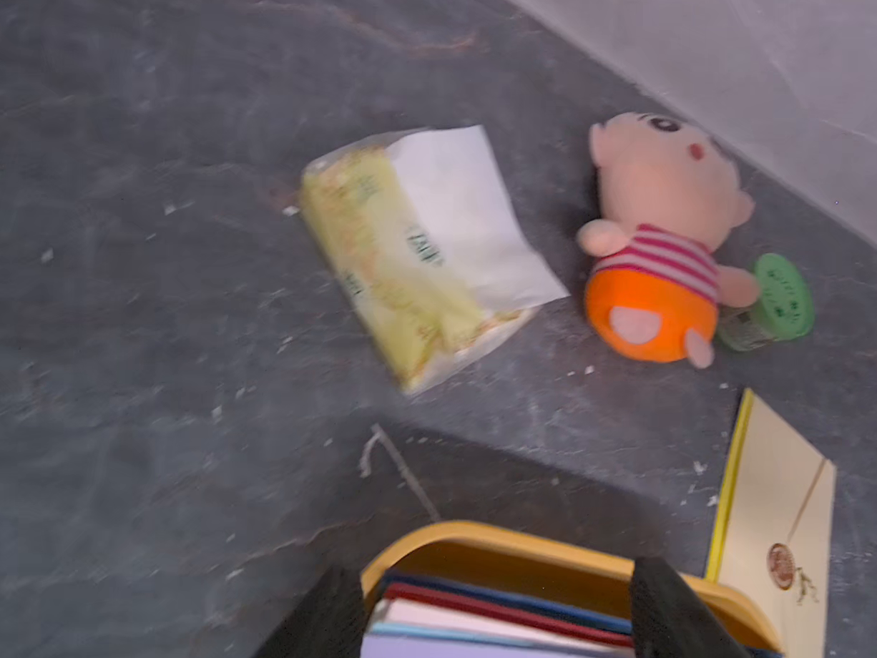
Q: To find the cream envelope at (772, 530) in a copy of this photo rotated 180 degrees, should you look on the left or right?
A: Left.
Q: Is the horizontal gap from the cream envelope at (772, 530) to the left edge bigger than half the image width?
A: Yes.
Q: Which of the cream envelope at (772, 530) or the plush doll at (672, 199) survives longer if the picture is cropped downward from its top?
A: The cream envelope.
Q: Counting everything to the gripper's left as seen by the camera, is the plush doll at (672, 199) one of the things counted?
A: No.
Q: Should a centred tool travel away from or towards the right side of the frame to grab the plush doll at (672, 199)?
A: Towards.
